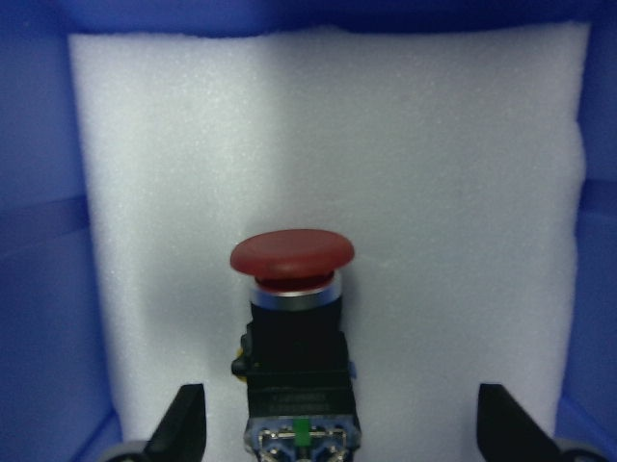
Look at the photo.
| depth of the red button @ [277, 257] | 13 centimetres |
| the red button @ [277, 257] sideways distance from gripper | left 2 centimetres |
| Wrist-cam up/down from the tool axis toward the red button @ [277, 257] | up |
